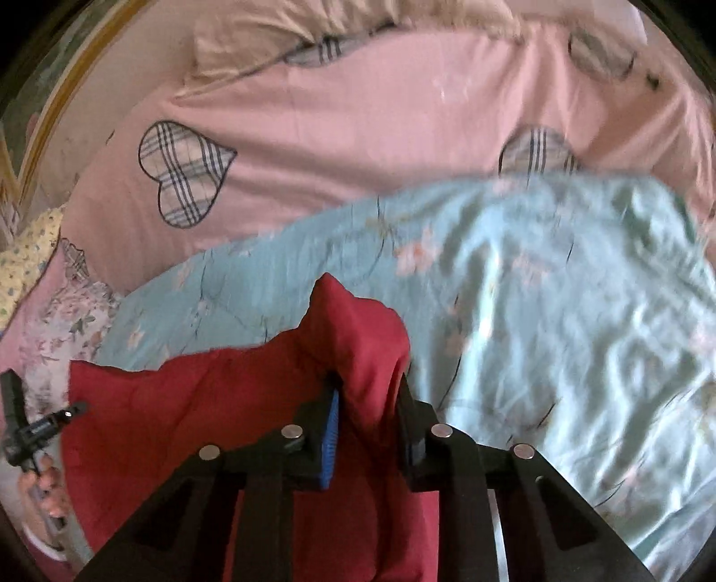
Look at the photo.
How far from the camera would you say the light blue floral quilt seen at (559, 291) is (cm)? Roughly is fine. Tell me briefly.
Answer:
Around 24cm.
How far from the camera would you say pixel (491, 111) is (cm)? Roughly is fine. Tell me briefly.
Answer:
Around 30cm.
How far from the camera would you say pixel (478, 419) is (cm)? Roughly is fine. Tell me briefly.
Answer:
Around 20cm.
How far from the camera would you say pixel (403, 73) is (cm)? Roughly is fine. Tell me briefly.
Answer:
Around 29cm.
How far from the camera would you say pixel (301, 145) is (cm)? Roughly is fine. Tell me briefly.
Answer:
Around 34cm.
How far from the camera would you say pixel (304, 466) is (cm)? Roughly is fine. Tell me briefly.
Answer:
Around 7cm.
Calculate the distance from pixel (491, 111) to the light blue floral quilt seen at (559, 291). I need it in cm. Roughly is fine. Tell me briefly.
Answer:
Estimated: 28cm.
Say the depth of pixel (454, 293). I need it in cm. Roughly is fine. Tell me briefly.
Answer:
Roughly 29cm.
